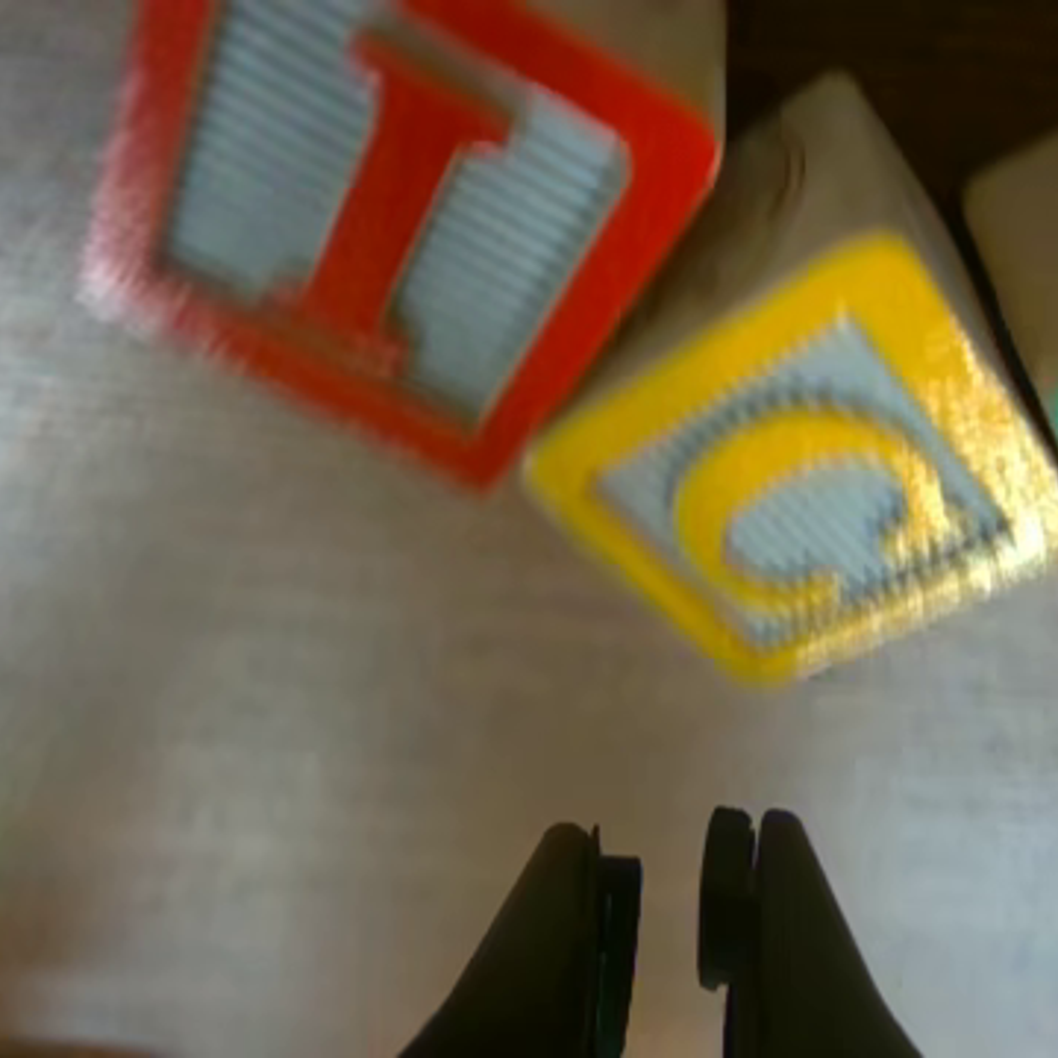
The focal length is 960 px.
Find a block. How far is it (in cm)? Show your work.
Location: (407, 171)
Opposite edges: (92, 242), (674, 242)
Size in the image = 674 - 92 = 582 px
Actual size ≈ 3.6 cm
Distance from the camera = focal length × actual size / size in the image = 960 × 3.6 / 582 = 5.9 cm
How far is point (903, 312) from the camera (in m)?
0.06
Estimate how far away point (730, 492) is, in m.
0.07
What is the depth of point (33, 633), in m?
0.13
